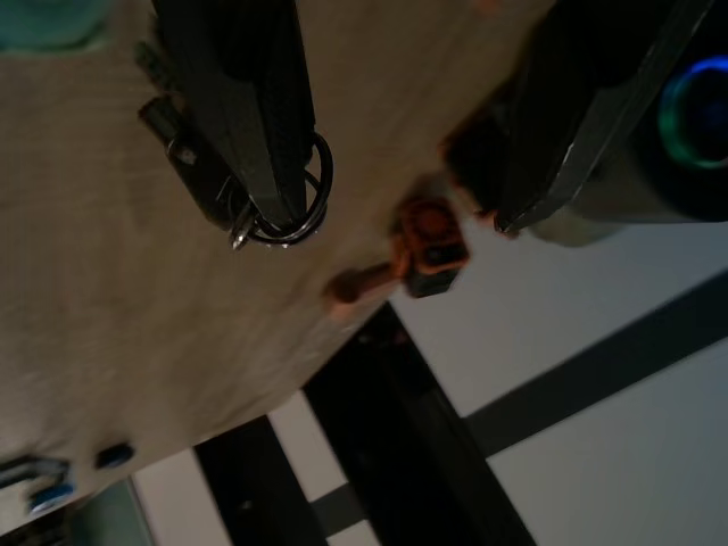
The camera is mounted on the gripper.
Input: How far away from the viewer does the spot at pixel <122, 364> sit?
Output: Looks like 491 mm.
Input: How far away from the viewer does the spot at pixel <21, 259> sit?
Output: Looks like 276 mm.
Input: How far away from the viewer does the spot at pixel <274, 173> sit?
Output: Looks like 80 mm.
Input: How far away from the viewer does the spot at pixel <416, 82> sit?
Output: Looks like 314 mm.
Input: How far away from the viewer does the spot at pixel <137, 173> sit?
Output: Looks like 259 mm.
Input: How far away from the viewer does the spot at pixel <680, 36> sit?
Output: Looks like 62 mm.
